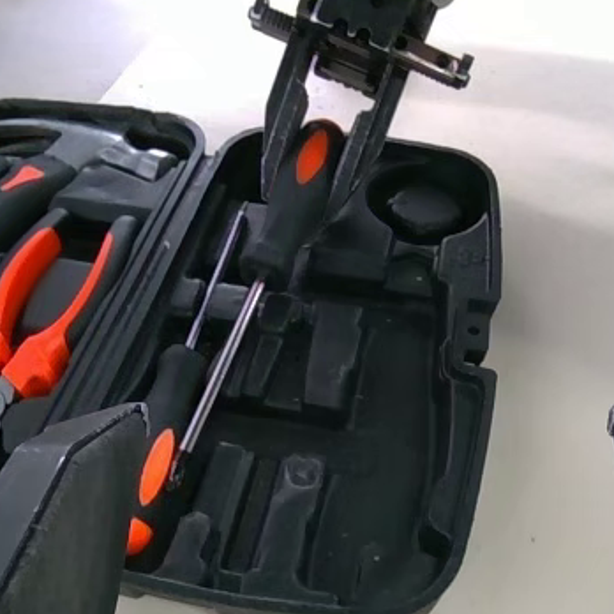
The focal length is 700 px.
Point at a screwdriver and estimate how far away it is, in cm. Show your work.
Location: (182, 364)
Endpoints: (158, 372), (200, 385)
Size in pixels = √((200 − 158)² + (385 − 372)²) = 44 px
Physical size ≈ 1.7 cm
Depth = focal length × physical size ÷ size in pixels = 700 × 1.7 ÷ 44 = 27.0 cm
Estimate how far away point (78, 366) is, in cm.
26.2
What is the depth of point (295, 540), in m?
0.225
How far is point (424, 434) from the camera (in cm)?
26.2
